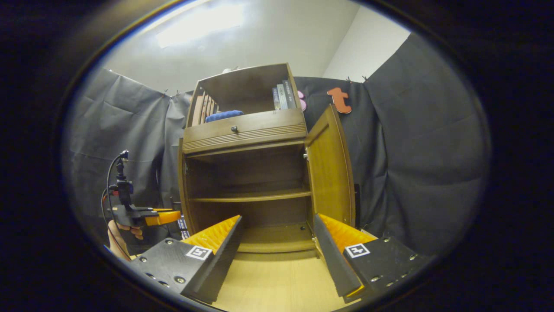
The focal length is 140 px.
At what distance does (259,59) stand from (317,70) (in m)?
1.014

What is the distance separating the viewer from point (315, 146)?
399mm

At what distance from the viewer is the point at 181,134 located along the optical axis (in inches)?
34.06

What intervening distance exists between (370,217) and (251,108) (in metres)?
1.335

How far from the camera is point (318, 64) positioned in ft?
5.724

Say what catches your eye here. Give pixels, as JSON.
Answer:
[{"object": "black cable", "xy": [107, 178]}]

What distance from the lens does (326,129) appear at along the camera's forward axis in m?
0.292

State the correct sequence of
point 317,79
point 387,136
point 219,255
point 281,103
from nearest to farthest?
1. point 219,255
2. point 281,103
3. point 387,136
4. point 317,79

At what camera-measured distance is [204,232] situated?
9.8 centimetres

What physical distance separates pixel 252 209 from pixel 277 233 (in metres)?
0.254

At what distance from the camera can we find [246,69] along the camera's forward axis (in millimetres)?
637

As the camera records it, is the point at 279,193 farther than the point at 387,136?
No

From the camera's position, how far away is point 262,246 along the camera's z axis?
0.564 metres

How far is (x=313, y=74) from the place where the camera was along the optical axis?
199.9 cm

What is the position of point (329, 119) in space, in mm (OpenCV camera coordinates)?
(108, -94, 265)

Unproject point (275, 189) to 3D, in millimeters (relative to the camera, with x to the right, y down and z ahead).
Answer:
(-9, 216, 848)

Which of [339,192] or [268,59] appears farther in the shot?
[268,59]

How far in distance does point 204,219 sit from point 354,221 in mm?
665
